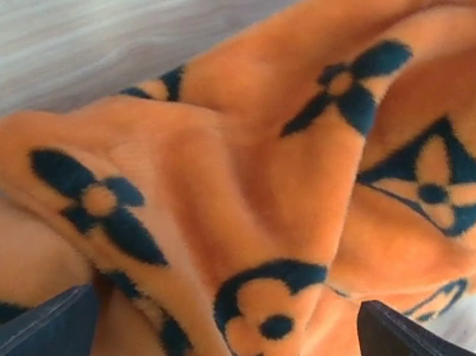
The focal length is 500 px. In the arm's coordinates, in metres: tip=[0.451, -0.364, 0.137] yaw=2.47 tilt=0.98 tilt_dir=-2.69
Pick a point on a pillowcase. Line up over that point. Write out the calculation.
Pillowcase: at (322, 188)
Going straight down, the gripper lands at: (199, 298)
Gap right in the image ≈ 0.055 m
Gap up in the image ≈ 0.039 m
Image right, in the arm's axes = (cos(yaw), sin(yaw)) = (cos(2.47), sin(2.47)) = (-0.783, 0.622)
Image up, in the arm's axes = (-sin(yaw), cos(yaw)) = (-0.622, -0.783)
Move = gap right × image right + gap up × image up = 0.055 × (-0.783, 0.622) + 0.039 × (-0.622, -0.783) = (-0.067, 0.004) m
Target = tip + move = (0.451, -0.364) + (-0.067, 0.004) = (0.384, -0.360) m
Distance to move = √((-0.067)² + 0.004²) = 0.067 m
Lined up to begin with (within 0.02 m)? 0.067 ≥ 0.02, so no
